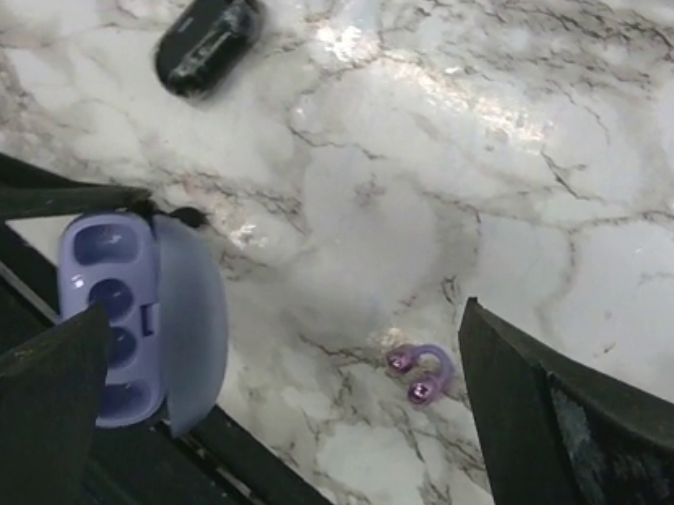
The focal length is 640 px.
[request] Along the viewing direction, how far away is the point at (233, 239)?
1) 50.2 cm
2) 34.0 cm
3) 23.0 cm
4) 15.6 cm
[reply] 2) 34.0 cm
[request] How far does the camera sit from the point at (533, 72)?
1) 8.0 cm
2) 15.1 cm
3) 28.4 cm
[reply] 3) 28.4 cm
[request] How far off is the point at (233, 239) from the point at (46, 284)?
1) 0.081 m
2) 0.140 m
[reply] 2) 0.140 m
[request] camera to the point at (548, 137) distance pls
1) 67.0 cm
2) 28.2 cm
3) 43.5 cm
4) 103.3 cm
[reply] 2) 28.2 cm
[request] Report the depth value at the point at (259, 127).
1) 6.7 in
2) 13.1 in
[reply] 2) 13.1 in
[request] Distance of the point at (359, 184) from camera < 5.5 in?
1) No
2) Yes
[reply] 1) No
